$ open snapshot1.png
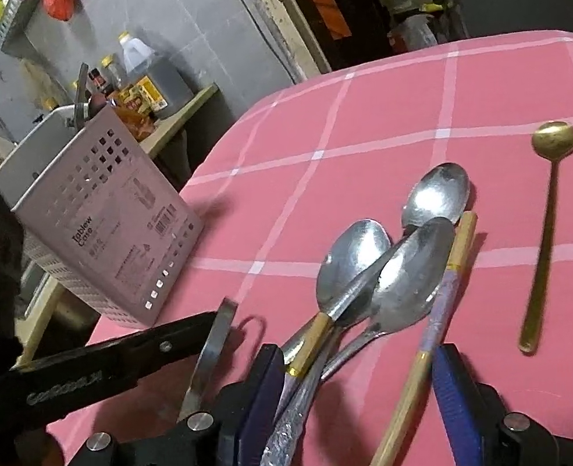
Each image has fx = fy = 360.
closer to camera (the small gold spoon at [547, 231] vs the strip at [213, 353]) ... small gold spoon
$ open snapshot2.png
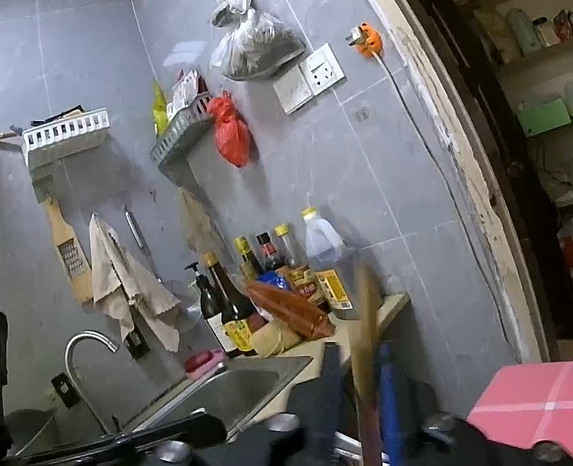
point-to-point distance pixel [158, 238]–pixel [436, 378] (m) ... 0.835
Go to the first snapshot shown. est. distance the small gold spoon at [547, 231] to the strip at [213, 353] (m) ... 0.168
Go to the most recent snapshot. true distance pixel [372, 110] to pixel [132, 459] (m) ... 0.669
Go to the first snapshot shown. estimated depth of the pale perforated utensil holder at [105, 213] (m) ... 0.233
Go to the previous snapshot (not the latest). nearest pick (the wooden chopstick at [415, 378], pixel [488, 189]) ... wooden chopstick at [415, 378]
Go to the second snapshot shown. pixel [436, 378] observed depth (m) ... 0.757
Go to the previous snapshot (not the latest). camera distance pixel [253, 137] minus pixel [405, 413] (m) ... 0.262
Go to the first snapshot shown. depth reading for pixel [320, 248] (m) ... 0.208
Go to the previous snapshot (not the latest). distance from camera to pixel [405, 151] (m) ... 0.222
